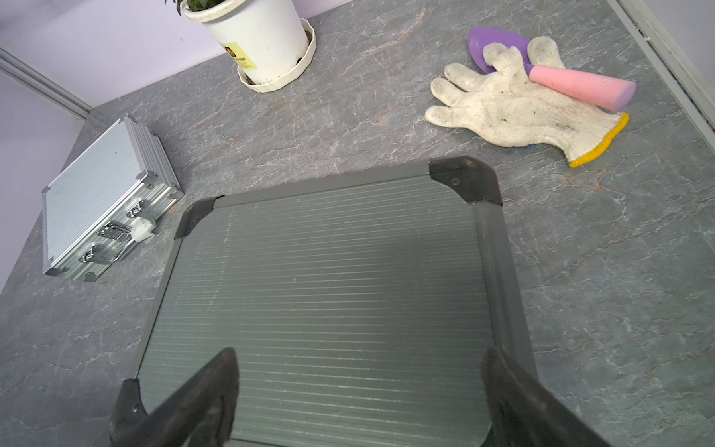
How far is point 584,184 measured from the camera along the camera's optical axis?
0.887ft

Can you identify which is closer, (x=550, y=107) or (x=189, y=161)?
(x=550, y=107)

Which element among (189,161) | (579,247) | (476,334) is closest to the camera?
(476,334)

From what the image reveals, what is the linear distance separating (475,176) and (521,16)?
33.3cm

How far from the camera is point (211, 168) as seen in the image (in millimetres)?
464

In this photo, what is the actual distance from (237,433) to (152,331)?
12.8cm

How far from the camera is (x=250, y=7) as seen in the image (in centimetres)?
37.4

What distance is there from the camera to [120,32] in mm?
571

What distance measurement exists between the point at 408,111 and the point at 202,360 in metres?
0.355

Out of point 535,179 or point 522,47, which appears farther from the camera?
point 522,47

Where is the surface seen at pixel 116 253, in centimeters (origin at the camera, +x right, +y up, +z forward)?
(-39.7, -4.5, 44.4)

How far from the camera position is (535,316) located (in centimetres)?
24.6

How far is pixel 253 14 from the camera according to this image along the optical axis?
0.381 metres

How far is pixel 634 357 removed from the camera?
21.6 cm

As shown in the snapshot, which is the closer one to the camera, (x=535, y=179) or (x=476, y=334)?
(x=476, y=334)

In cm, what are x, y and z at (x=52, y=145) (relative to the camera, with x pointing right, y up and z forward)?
(-77.4, 18.4, 67.5)

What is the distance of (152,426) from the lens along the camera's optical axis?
6.4 centimetres

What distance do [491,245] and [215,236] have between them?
24.8 cm

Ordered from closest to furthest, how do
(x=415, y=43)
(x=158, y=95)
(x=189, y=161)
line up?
(x=415, y=43)
(x=189, y=161)
(x=158, y=95)

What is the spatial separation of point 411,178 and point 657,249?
0.228 m

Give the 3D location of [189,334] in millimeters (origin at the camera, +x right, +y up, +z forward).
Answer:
(-146, -90, 238)

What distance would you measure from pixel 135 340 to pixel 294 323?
32.6cm

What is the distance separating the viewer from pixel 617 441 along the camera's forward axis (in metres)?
0.204
